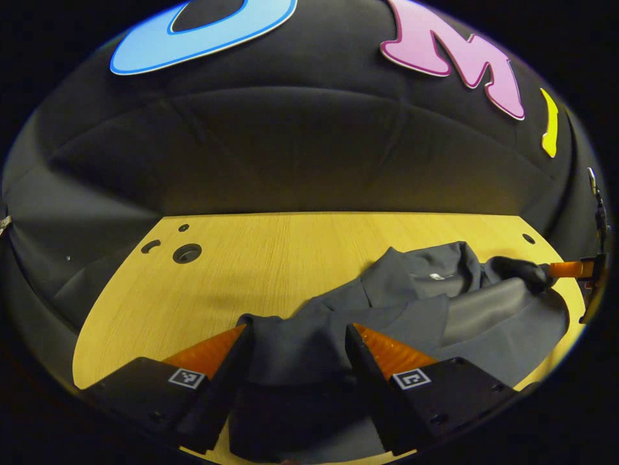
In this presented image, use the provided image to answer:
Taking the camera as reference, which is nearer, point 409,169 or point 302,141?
point 302,141

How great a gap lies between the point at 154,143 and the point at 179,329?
11.61 inches

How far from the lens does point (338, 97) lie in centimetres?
20.7

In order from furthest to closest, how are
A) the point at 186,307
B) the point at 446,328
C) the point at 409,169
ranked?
the point at 409,169
the point at 186,307
the point at 446,328

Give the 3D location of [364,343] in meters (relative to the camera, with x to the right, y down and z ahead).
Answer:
(0.035, 0.077, 0.107)

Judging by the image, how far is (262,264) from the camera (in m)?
0.279

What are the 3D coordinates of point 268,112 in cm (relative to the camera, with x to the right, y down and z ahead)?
(-5.0, -17.3, 21.7)

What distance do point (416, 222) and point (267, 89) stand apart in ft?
1.189

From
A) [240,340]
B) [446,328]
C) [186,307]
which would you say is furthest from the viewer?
[186,307]

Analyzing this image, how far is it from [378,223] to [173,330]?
0.369 meters

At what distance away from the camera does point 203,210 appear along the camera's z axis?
13.76 inches

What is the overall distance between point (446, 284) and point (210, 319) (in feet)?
1.022

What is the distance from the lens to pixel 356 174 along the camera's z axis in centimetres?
30.3

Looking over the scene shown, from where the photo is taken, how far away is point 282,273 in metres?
0.267

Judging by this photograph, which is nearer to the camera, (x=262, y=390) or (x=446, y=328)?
(x=262, y=390)

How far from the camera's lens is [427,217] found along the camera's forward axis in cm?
38.6

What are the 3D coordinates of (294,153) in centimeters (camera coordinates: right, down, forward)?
(-1.9, -12.6, 27.0)

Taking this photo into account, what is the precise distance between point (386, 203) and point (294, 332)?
29.1cm

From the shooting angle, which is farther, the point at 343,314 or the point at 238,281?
the point at 238,281

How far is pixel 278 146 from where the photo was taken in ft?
0.849

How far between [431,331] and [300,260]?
20.1 centimetres

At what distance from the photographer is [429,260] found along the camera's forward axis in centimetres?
27.7

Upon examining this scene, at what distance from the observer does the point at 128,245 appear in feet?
1.095
